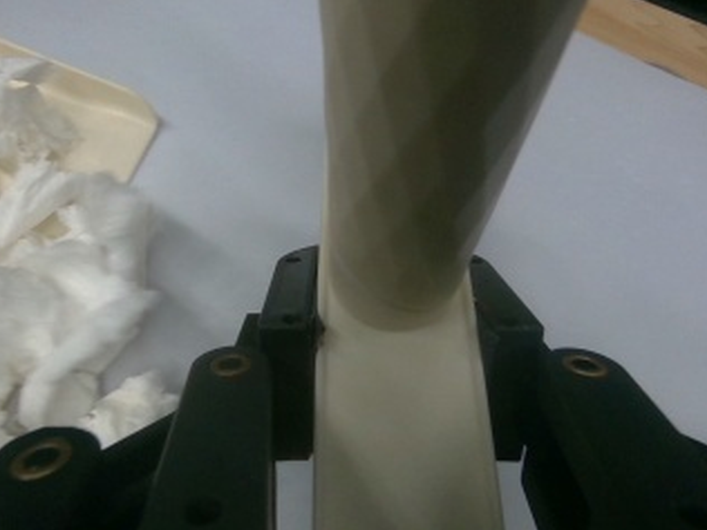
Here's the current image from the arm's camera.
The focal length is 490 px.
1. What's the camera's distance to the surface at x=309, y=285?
~0.092 m
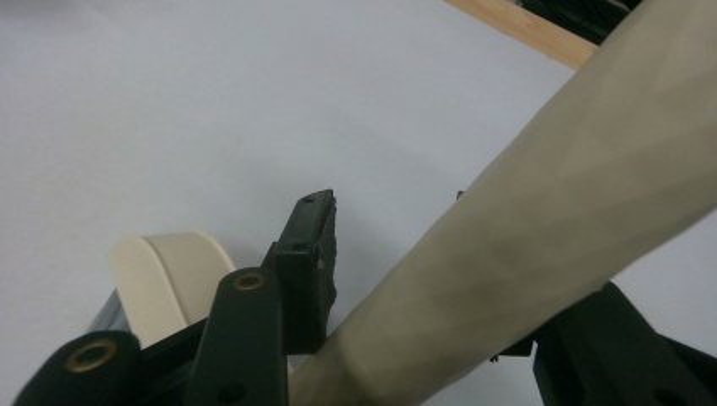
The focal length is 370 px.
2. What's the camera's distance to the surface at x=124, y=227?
~0.184 m
